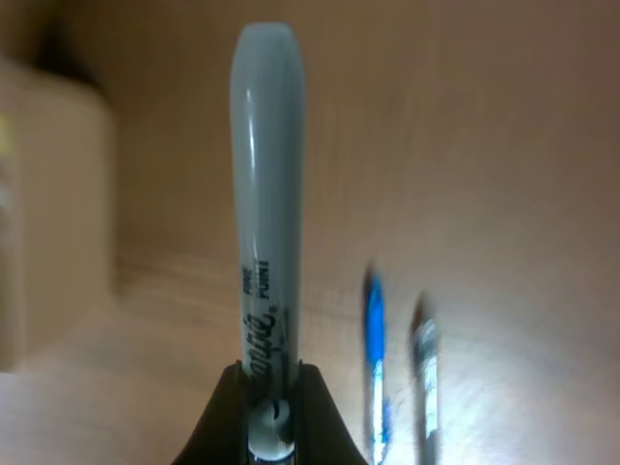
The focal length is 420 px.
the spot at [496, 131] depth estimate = 10.2 inches
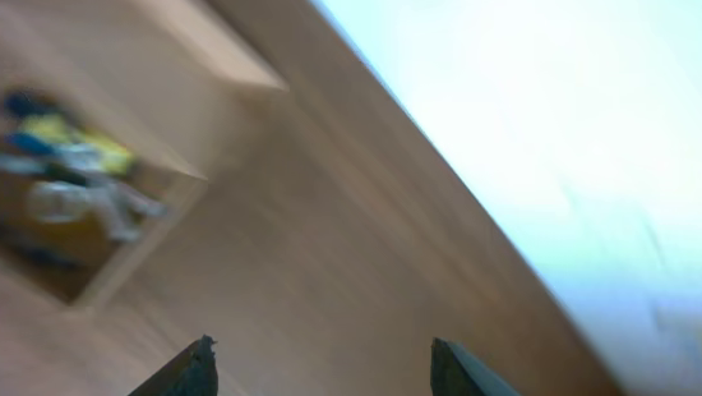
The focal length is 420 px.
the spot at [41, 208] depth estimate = 14.0 inches
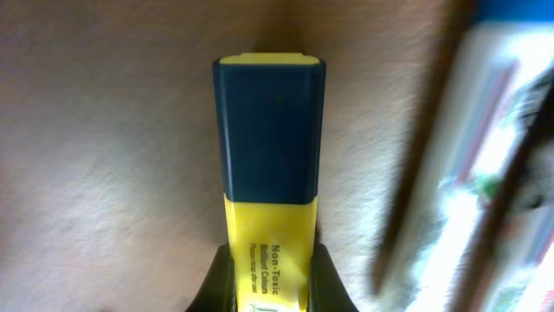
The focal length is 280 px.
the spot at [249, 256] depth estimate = 3.0 inches
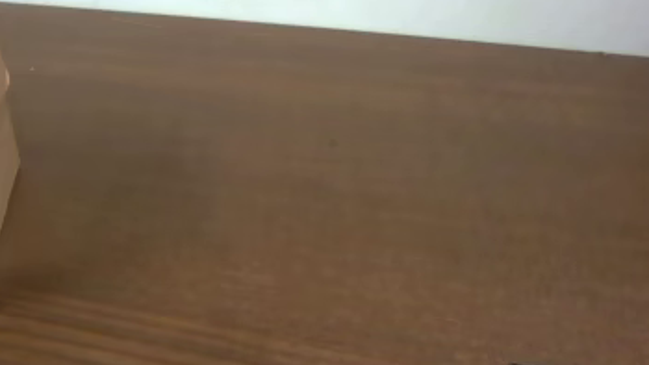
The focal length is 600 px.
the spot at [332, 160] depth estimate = 16.8 inches
